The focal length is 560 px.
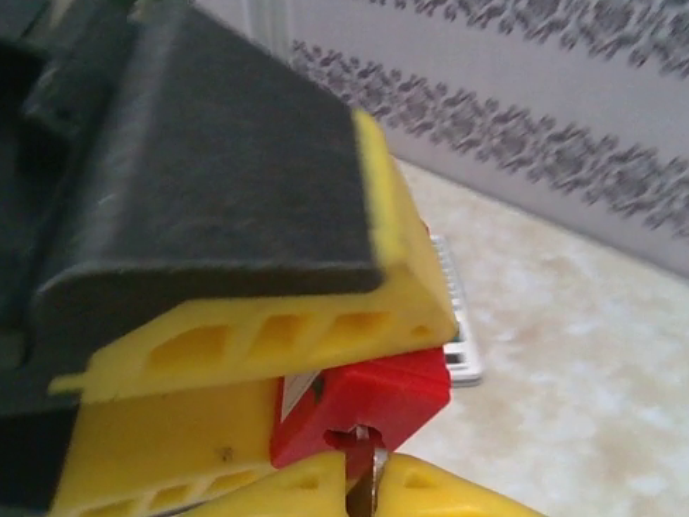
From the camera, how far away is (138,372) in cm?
6.3

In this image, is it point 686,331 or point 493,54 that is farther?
point 493,54

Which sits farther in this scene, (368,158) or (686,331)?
(686,331)

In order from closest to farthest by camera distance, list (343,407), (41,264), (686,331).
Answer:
(41,264) → (343,407) → (686,331)

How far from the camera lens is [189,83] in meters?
0.071

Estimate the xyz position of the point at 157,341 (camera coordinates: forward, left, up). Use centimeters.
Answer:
(6.0, 2.0, -0.9)

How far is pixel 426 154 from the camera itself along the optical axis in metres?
0.644

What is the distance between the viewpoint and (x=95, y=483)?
3.62 inches

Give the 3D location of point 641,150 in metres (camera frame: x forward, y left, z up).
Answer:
(0.482, -0.258, 0.094)

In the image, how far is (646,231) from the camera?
51.2cm

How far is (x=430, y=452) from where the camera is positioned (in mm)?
372

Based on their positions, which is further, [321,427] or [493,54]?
[493,54]

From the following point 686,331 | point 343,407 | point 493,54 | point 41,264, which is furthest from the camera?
point 493,54

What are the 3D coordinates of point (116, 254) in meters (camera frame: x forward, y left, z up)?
(0.049, 0.020, 0.000)

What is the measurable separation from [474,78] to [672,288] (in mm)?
272

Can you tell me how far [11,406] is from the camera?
0.058 m

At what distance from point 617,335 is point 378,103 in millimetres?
371

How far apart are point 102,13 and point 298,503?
76mm

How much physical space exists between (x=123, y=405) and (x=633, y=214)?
1.700 feet

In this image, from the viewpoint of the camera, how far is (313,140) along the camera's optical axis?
7.7 centimetres

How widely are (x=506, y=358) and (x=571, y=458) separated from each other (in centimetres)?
9.1

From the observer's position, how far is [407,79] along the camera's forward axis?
61.3 centimetres

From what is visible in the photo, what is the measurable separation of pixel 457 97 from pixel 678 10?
21.2 centimetres
